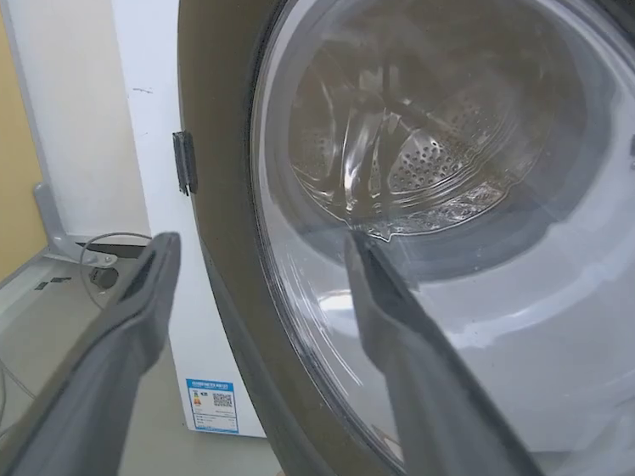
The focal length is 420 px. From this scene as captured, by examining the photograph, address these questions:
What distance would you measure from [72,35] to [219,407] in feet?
2.75

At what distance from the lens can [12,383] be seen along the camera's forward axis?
737 millimetres

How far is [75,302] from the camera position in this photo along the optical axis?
957 mm

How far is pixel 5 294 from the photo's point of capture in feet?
2.97

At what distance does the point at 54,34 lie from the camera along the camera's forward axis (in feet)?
2.74

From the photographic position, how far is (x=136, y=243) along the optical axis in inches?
41.99

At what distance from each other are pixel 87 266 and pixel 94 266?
85 mm

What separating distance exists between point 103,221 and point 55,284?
0.672 feet

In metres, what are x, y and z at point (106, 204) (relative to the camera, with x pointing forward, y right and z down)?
(1.045, -0.564, -0.087)

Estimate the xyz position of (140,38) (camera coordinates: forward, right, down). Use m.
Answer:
(0.360, -0.165, -0.186)

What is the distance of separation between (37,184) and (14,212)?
0.10m

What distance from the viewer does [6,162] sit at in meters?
0.86

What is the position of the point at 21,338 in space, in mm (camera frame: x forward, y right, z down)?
(839, -647, 224)

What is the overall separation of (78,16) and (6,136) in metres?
0.32

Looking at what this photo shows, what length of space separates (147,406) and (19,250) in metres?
0.55

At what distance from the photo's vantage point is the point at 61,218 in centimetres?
105.9

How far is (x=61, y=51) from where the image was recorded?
2.799 feet

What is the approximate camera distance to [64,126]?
0.94 meters
